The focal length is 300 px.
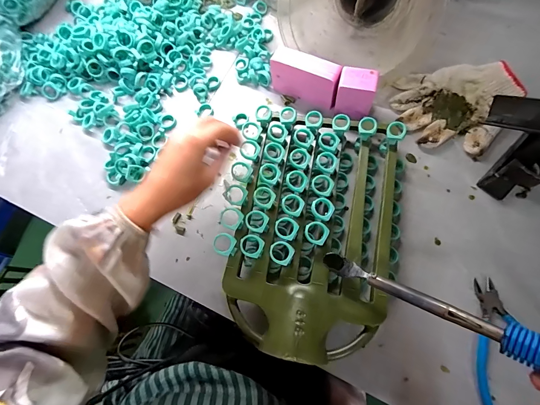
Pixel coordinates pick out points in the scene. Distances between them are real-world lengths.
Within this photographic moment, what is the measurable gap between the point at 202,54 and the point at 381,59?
0.32 m

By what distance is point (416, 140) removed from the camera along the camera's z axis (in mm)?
461

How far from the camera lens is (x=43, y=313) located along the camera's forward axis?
28.0 centimetres

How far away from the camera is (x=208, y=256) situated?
1.421 ft

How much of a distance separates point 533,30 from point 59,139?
2.937 feet

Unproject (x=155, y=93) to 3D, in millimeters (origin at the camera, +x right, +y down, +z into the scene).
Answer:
(-202, -192, 521)

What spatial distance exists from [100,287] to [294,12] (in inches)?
17.98

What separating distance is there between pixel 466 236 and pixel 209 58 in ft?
1.69

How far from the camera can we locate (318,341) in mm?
329

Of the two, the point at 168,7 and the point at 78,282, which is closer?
the point at 78,282

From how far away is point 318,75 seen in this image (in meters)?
0.44

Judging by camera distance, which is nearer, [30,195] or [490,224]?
[490,224]

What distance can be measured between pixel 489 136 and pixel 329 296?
1.137 feet

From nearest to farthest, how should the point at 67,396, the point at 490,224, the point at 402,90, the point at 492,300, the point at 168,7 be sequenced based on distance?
the point at 67,396 → the point at 492,300 → the point at 490,224 → the point at 402,90 → the point at 168,7

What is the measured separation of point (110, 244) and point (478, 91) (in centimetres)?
56.6

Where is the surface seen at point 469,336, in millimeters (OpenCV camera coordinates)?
(248, 166, 368)

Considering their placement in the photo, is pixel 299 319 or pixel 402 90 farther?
pixel 402 90

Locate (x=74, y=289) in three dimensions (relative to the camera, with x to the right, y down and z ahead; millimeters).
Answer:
(-185, 83, 281)

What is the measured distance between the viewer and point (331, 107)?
0.49 meters

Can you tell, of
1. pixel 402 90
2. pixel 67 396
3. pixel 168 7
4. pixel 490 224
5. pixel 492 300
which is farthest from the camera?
pixel 168 7

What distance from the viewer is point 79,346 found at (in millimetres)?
298

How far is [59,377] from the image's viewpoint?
27.3 cm

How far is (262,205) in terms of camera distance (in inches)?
15.21
